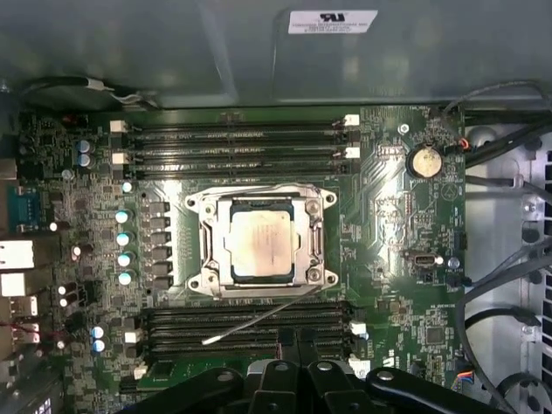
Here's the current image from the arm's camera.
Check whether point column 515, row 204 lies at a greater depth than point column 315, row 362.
Yes

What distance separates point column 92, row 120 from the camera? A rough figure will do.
23 cm

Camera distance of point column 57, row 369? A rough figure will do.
23 cm

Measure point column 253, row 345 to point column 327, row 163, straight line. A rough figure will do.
13 cm

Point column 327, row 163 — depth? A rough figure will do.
24 cm

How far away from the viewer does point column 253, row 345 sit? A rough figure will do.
24 cm

